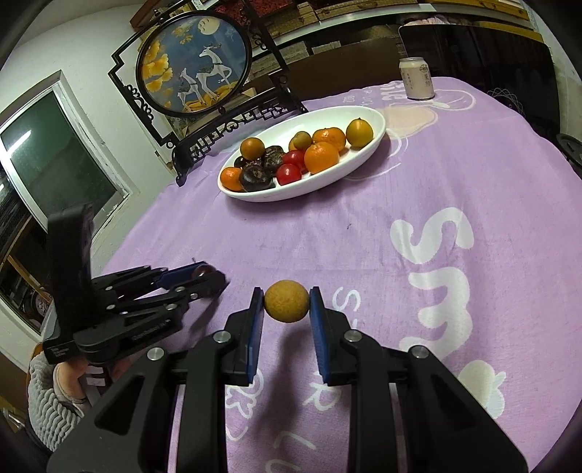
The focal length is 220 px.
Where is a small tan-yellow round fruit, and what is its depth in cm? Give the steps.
Location: (286, 298)
Edge pixels: (264, 301), (308, 301)
Size in the image = 308 - 264 = 44 px
Physical size ≈ 2.3 cm
Distance = focal length * physical size / size in the image = 220 * 2.3 / 44 = 11.5 cm
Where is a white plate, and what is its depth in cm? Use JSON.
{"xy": [330, 117], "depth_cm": 35.6}
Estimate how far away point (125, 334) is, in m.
0.100
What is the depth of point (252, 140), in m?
0.310
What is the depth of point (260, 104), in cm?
51.4
